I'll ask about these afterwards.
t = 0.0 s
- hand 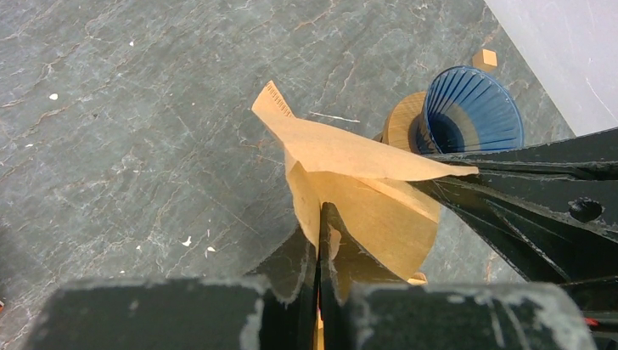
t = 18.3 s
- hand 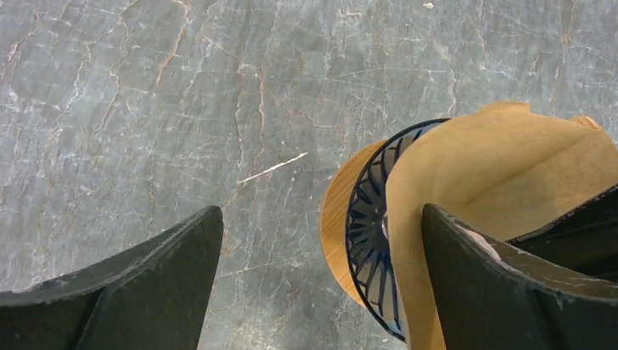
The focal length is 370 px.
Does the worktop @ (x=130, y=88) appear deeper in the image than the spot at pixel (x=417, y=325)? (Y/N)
Y
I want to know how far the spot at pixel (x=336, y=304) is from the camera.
336 millimeters
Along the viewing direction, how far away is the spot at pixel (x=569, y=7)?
385 millimeters
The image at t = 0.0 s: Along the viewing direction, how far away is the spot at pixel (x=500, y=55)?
587 millimeters
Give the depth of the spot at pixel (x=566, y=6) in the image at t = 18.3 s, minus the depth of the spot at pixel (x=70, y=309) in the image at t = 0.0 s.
351 millimeters
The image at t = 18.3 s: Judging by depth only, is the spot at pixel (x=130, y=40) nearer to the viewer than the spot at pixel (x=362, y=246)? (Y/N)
N
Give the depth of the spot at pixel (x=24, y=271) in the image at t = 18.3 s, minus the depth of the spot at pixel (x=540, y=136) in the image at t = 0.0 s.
-257 millimeters
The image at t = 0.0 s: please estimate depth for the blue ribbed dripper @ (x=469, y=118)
323 millimeters
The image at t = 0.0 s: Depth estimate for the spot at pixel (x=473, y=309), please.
32 millimeters
